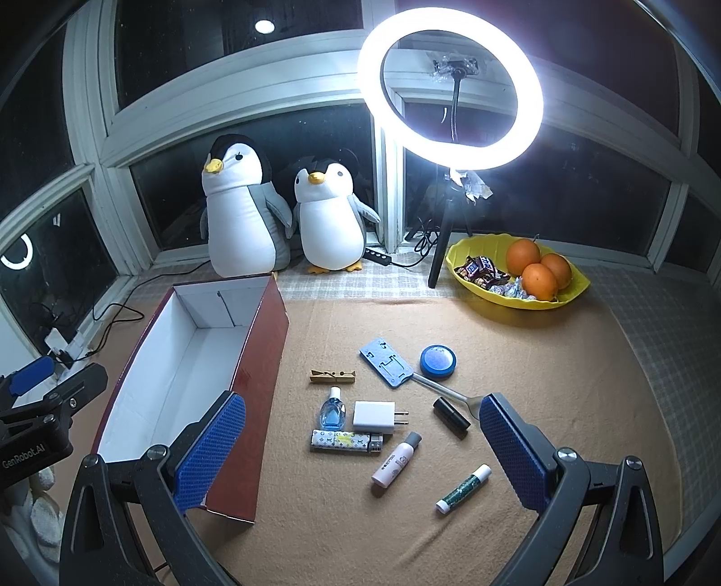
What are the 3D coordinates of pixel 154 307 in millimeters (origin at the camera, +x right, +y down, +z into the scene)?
(-473, -14, 507)

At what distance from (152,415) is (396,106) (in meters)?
0.60

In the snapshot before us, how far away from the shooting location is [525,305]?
0.39 meters

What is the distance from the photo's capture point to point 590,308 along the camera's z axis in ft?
1.39

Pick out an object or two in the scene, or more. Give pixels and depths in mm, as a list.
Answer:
- desk [563, 405]: 296 mm
- charger [373, 416]: 299 mm

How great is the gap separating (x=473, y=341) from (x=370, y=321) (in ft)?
0.54

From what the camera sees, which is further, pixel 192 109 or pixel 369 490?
pixel 192 109

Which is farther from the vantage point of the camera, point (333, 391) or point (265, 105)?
point (265, 105)

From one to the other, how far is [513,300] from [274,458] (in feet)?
1.32

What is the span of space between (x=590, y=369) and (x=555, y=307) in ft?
0.41

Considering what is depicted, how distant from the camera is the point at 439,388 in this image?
33.9 cm

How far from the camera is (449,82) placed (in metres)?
0.31

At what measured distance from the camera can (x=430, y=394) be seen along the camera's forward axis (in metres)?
0.34

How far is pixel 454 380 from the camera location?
1.147 feet

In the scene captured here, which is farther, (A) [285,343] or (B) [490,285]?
(B) [490,285]

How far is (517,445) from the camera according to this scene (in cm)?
7.3

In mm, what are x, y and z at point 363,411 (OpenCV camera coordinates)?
(2, 111, 304)

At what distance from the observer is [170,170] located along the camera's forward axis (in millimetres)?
496
